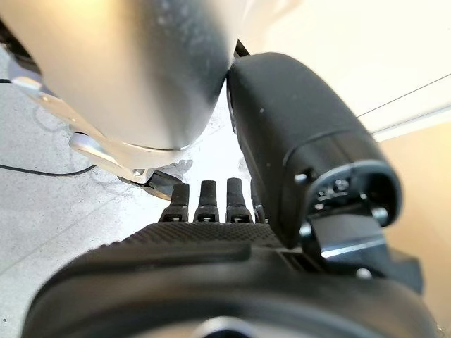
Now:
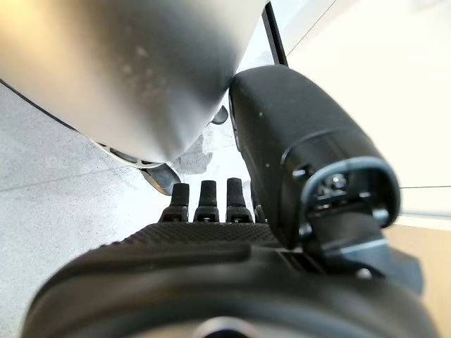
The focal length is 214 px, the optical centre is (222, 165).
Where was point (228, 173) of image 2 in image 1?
[224, 157]
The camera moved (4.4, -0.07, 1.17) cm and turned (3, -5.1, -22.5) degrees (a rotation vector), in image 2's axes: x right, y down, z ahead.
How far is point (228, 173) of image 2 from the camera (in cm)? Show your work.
In image 1: (224, 157)
Lens distortion: small
Corrected for the turn = (224, 157) rotated by (-3, 5.1, 22.5) degrees = (243, 173)
Shift in x = 243 - 228 = 15 px
Pixels from centre = 243 - 222 = 21 px
Depth = (focal length * move right - pixels from centre * move ahead) / shift = (214 * 4.4 - 21 * 1.17) / 15 = (941.6 - 24.57) / 15 = 917.03 / 15 = 61.1 cm
